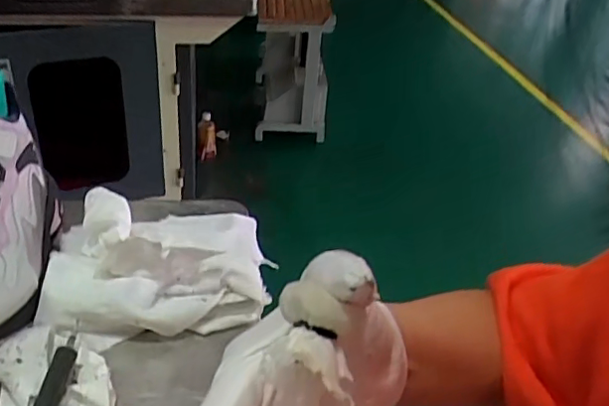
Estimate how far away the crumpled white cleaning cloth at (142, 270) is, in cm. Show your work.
Edges: (48, 265), (277, 266)
True span ≈ 19.6 cm
Span in pixels = √((277 - 48)² + (266 - 265)²) = 229 px
Focal length ≈ 590 px
Distance = focal length · true span / span in pixels = 590 · 19.6 / 229 = 50.5 cm
